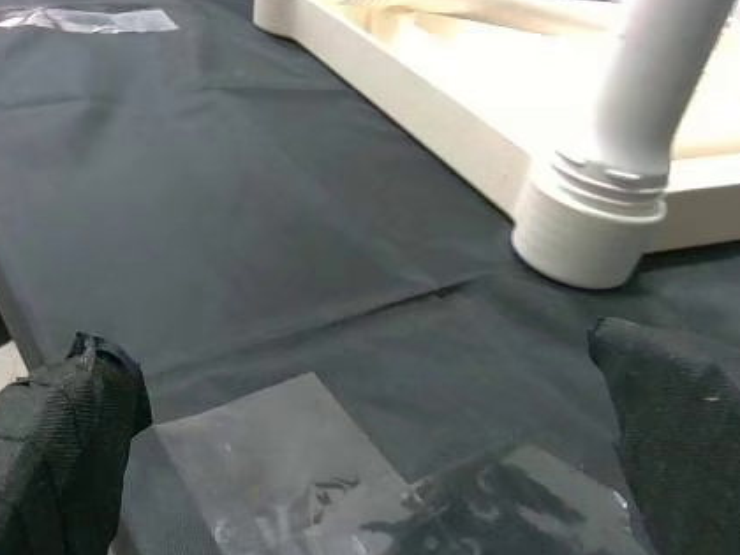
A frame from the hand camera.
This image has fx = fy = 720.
Of the spot at pixel 455,550 and the spot at pixel 258,372, which lies nearer to the camera?
=> The spot at pixel 455,550
Estimate depth: the spot at pixel 258,240.
=> 0.272 m
Find which of the spot at pixel 298,511 and the spot at pixel 282,362 lies farther from the camera.
=> The spot at pixel 282,362
What's the range from the camera to the spot at pixel 25,400?
=> 0.076 m
